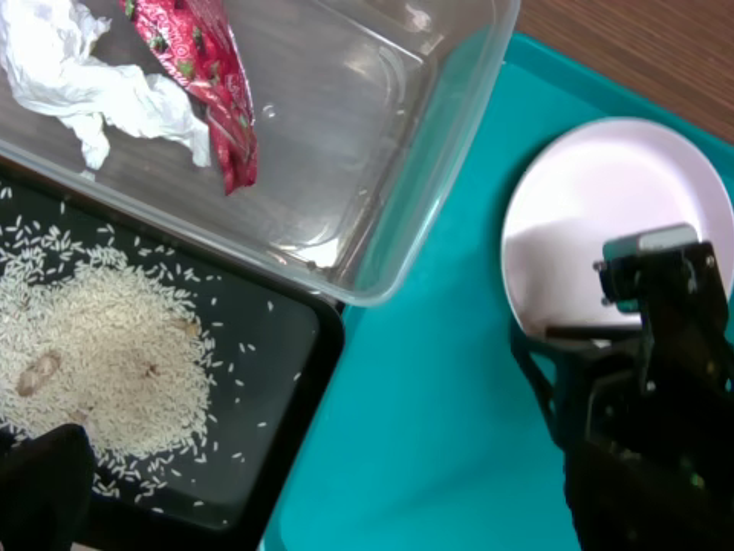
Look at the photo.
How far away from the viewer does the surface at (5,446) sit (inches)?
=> ~11.7 inches
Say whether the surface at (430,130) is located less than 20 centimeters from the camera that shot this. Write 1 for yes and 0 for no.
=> 0
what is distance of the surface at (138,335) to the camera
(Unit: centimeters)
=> ~30.8 centimeters
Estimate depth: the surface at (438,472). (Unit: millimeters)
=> ~364 millimeters
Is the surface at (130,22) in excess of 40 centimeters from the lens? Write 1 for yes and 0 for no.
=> 0
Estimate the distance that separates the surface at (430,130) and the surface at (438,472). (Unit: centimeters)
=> ~23.8 centimeters
